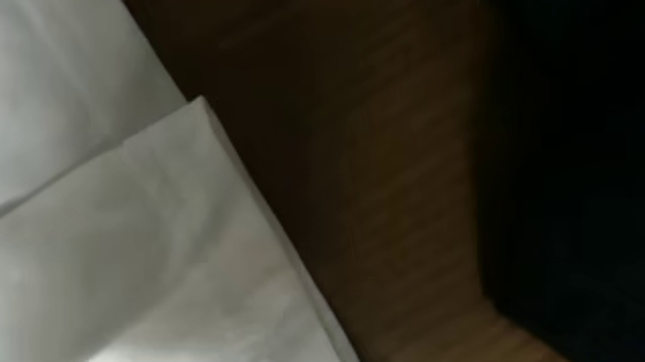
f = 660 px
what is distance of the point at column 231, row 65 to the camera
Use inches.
5.9 in.
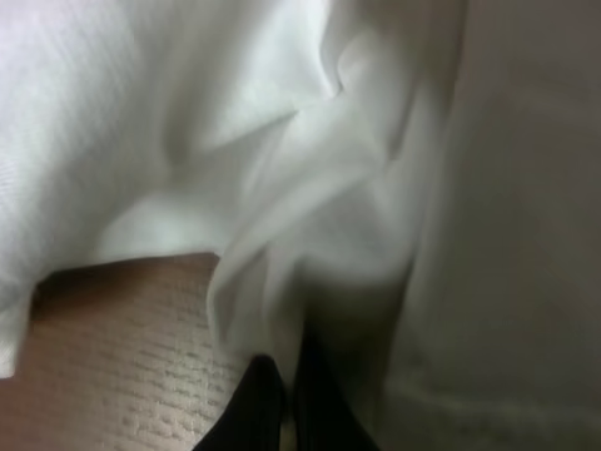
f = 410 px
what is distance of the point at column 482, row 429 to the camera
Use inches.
3.7 in.
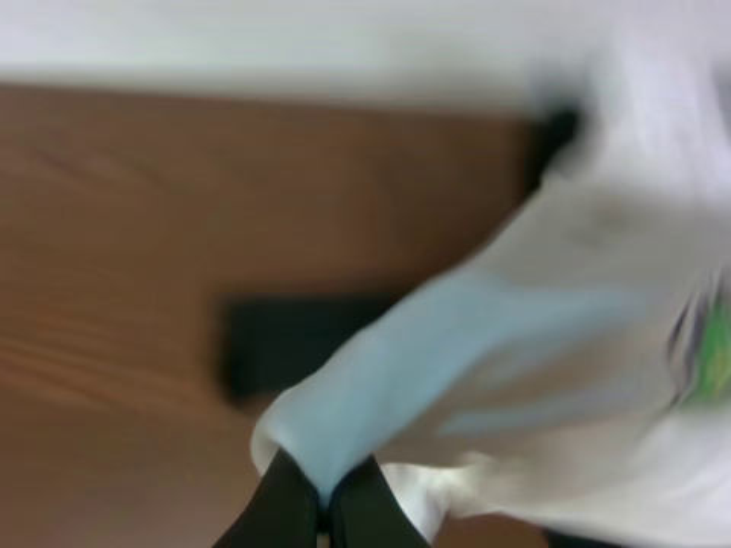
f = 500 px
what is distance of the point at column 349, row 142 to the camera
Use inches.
19.8 in.
